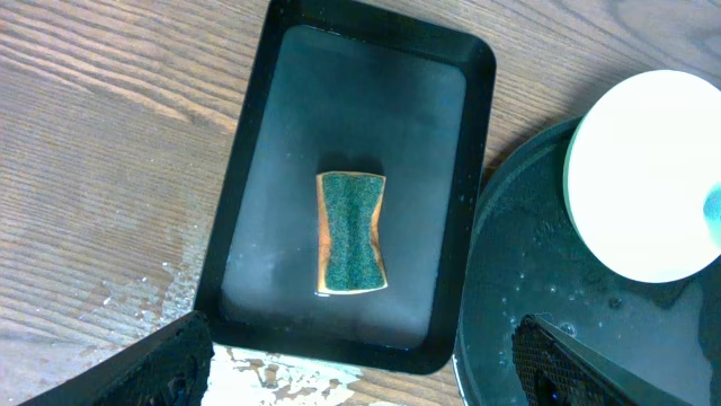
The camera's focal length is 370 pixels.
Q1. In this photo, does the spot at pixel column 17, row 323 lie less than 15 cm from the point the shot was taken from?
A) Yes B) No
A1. B)

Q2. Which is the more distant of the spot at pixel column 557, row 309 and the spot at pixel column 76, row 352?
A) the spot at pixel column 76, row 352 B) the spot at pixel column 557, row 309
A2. B)

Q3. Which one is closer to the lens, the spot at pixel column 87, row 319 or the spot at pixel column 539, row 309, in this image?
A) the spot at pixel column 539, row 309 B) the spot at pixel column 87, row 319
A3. B)

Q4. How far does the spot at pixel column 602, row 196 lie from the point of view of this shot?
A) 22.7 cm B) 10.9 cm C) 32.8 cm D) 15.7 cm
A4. C)

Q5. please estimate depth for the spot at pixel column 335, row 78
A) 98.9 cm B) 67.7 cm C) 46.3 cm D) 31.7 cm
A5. D)

